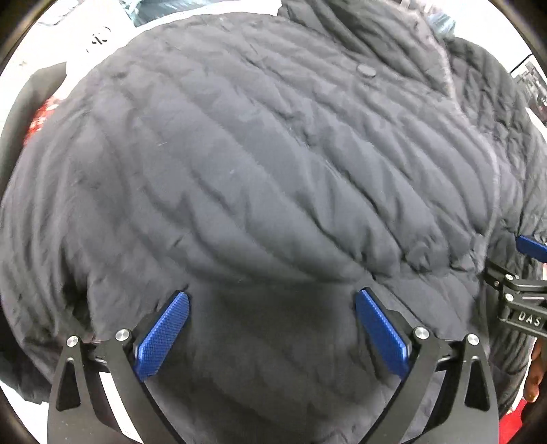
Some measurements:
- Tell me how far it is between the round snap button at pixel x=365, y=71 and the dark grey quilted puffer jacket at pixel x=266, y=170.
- 5.6 inches
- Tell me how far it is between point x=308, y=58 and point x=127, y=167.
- 7.0 inches
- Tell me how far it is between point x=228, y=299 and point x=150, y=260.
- 2.3 inches
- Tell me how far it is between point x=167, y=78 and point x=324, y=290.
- 8.6 inches
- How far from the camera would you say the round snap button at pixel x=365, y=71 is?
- 5.4 inches
